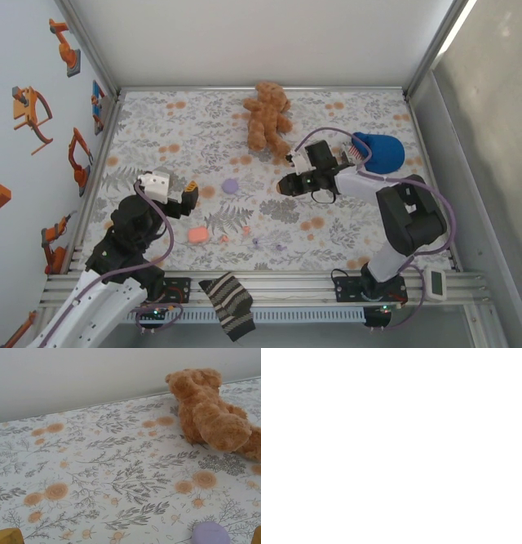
Say whether the flat purple disc at pixel (211, 538) is located less than 20 cm from the camera that shot this.
Answer: no
Is it the case that the spot at (25, 356) lies farther from the camera than the brown teddy bear at pixel (212, 416)?
Answer: yes
What's the depth of the spot at (26, 351) in this frame? (in cm)
Answer: 56.9
Let me know the depth of the spot at (210, 482). (in cm)
Answer: 40.5
